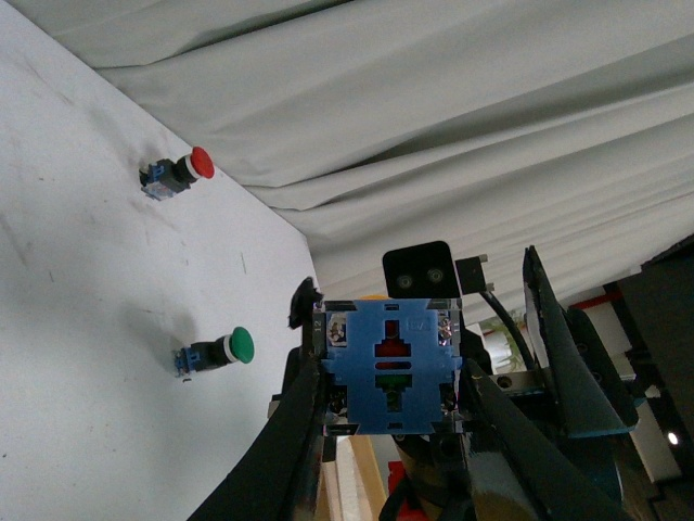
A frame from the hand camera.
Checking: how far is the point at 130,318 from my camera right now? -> In this image, the depth of the point at 130,318 is roughly 0.397 m.
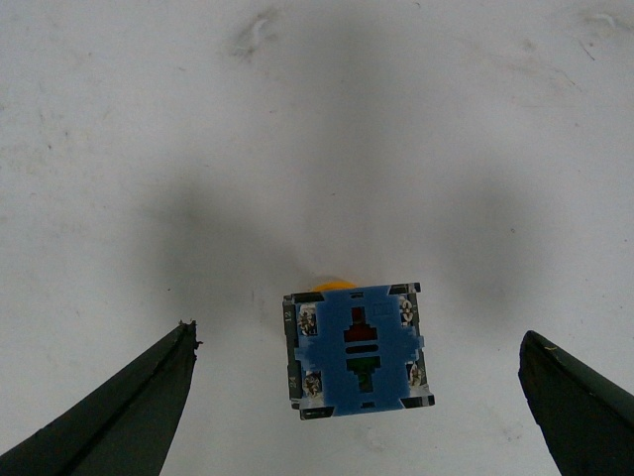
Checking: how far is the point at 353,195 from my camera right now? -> In this image, the depth of the point at 353,195 is roughly 0.177 m.
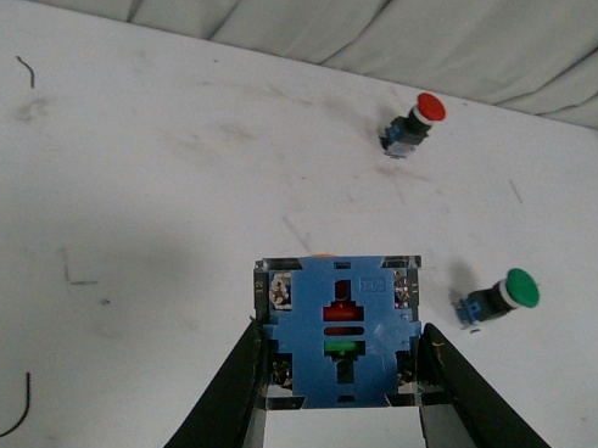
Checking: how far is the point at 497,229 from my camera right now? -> In this image, the depth of the point at 497,229 is roughly 0.593 m.
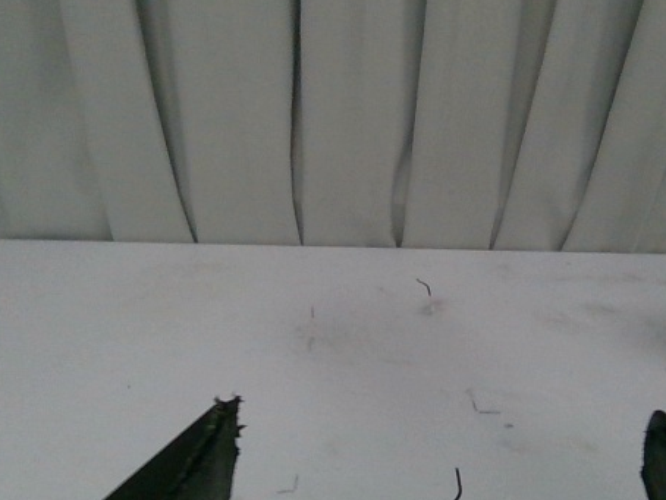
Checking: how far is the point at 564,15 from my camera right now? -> In this image, the depth of the point at 564,15 is roughly 0.531 m.
